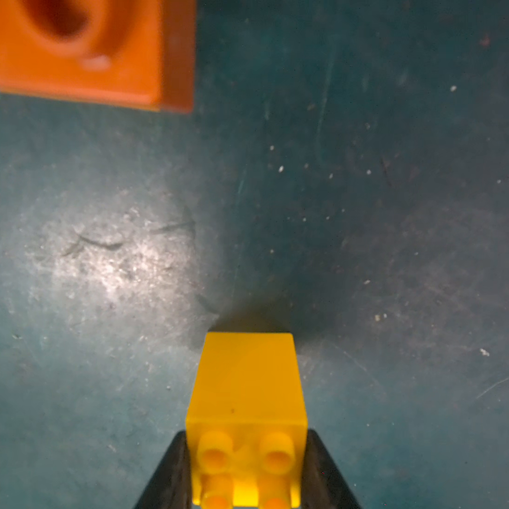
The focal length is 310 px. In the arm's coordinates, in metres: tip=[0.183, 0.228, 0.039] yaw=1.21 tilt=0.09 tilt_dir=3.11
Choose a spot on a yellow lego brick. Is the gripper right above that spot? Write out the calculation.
Yellow lego brick: pixel (247, 420)
Going straight down, the gripper lands at: (239, 451)
Offset right in the picture ~ 0.002 m
Offset up in the picture ~ 0.019 m
Picture right, in the arm's axes = (cos(yaw), sin(yaw)) = (cos(1.21), sin(1.21)) = (0.353, 0.936)
Picture up, in the arm's axes = (-sin(yaw), cos(yaw)) = (-0.936, 0.353)
Move = offset right * picture right + offset up * picture up = 0.002 * (0.353, 0.936) + 0.019 * (-0.936, 0.353) = (-0.017, 0.009) m
Target = tip + move = (0.183, 0.228) + (-0.017, 0.009) = (0.166, 0.237) m
Distance to move = sqrt((-0.017)**2 + 0.009**2) = 0.019 m
Lined up (within 0.02 m)? 0.019 < 0.02, so yes
